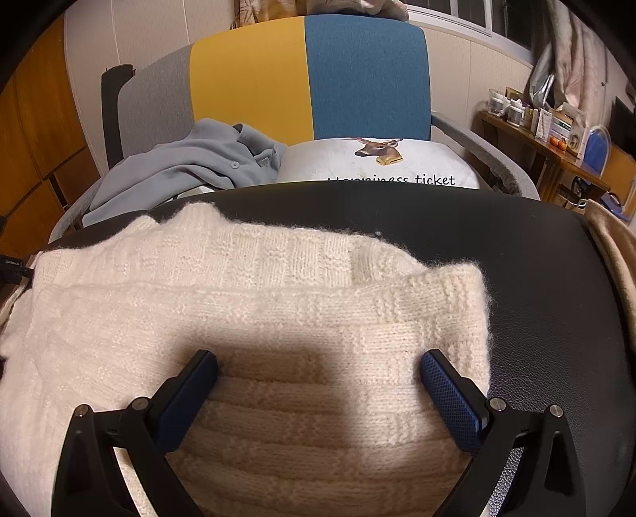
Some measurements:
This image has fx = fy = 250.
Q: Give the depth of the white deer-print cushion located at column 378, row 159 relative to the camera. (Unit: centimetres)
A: approximately 44.8 cm
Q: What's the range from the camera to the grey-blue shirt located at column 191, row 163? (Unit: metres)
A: approximately 0.482 m
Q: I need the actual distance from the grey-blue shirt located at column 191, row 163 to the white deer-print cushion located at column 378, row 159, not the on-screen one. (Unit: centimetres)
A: approximately 42.8 cm
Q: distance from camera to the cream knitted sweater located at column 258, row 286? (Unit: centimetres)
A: approximately 13.3 cm
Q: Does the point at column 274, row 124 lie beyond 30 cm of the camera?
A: yep
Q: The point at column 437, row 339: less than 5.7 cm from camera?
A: nope
